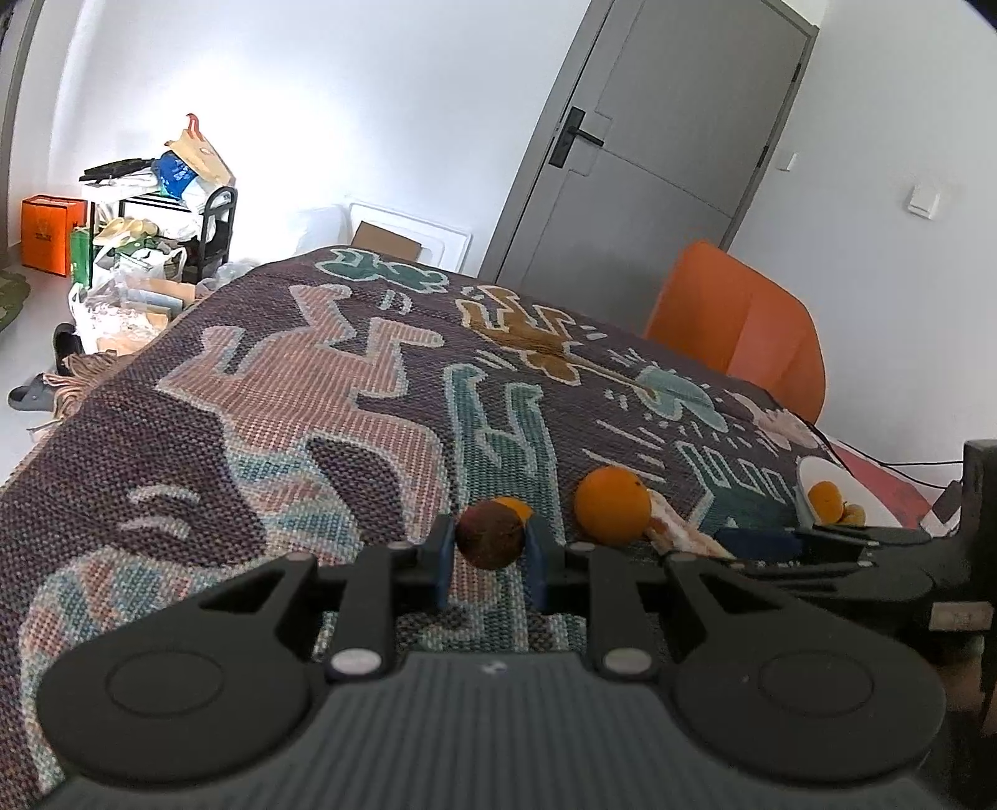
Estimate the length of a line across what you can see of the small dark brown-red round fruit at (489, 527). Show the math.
Actual size ≈ 2.2 cm
Edges: (489, 500), (489, 569)
Size in the image = 569 − 500 = 69 px
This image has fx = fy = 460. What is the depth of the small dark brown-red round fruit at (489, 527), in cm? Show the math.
Depth = focal length × actual size / size in the image = 460 × 2.2 / 69 = 14.7 cm
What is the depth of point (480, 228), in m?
1.59
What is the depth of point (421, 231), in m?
1.57
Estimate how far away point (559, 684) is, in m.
0.06
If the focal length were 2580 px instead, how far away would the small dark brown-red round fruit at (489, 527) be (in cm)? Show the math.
Depth = focal length × actual size / size in the image = 2580 × 2.2 / 69 = 82.3 cm
